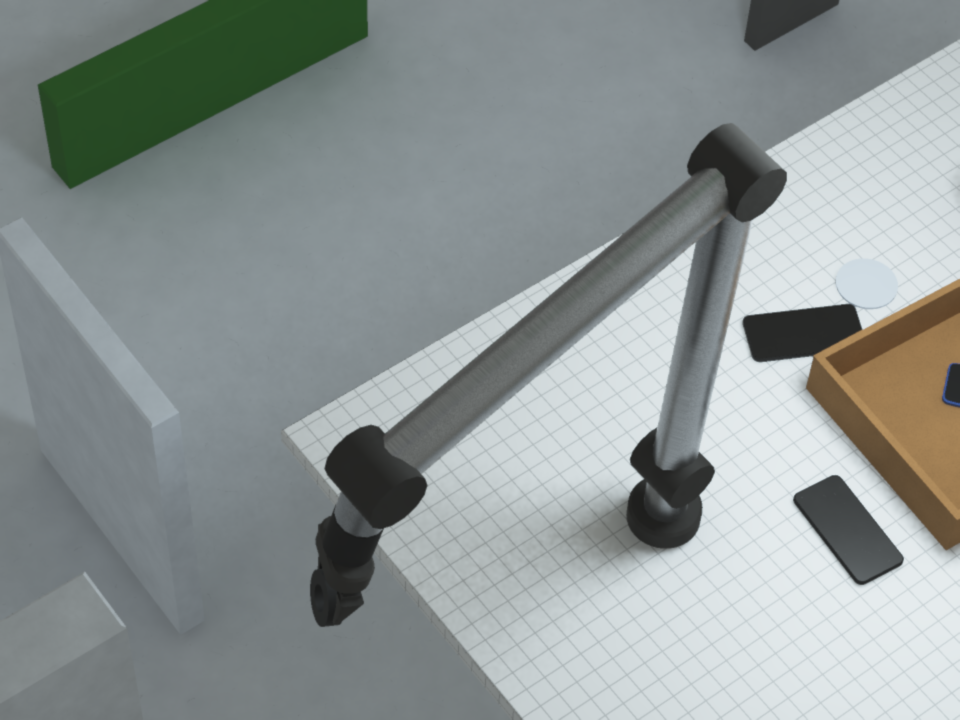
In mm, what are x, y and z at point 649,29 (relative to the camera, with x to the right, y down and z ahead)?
(343, -670, 4919)

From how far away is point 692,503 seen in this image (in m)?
3.12

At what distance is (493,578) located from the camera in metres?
3.08

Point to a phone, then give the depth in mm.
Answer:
(799, 331), 3317 mm

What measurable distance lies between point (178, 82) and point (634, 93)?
903 mm

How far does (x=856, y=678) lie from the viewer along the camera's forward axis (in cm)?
301.6

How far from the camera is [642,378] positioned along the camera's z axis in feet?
10.74

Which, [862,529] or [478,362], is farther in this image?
[862,529]

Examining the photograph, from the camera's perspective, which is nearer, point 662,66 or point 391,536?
point 391,536

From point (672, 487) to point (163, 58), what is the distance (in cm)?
187.9

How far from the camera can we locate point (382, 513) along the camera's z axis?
2.47 m

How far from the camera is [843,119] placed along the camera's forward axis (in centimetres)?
355.7

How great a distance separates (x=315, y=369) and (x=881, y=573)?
1.55m

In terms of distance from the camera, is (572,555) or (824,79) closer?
(572,555)

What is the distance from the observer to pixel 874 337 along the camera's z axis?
3252mm

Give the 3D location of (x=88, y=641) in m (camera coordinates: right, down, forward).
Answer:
(-0.384, 0.276, 2.382)

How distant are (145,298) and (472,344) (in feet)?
4.38

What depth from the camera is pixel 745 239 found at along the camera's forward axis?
8.743 ft
